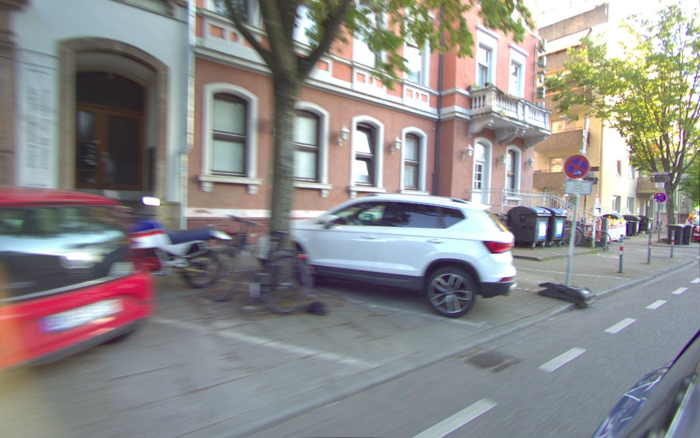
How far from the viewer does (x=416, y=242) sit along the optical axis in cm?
520

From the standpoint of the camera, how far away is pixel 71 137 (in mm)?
7181

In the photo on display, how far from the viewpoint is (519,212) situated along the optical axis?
13509 mm

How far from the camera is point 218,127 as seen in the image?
9.17m

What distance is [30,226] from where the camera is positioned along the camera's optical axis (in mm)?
2634

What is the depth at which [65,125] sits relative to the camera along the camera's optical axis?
7088 mm

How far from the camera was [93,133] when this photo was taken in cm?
866

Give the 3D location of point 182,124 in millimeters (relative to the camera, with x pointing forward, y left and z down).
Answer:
(8455, 3805, -2035)

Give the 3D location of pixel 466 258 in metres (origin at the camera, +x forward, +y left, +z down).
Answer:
(4.89, -1.63, 0.57)

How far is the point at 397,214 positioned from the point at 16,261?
4.21 metres

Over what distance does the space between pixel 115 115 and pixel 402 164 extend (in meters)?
8.68

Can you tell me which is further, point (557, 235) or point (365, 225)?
point (557, 235)

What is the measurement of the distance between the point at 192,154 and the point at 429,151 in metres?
8.66

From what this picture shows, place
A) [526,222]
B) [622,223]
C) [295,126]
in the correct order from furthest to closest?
1. [622,223]
2. [526,222]
3. [295,126]

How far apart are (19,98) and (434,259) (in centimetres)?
788

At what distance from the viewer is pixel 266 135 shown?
971cm

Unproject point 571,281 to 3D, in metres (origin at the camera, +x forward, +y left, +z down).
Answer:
(7.52, -4.70, 1.34)

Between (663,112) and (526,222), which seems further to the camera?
(663,112)

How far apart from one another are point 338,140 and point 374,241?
6322mm

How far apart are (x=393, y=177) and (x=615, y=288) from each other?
280 inches

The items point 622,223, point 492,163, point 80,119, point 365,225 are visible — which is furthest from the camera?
point 622,223

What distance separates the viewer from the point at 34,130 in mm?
6811
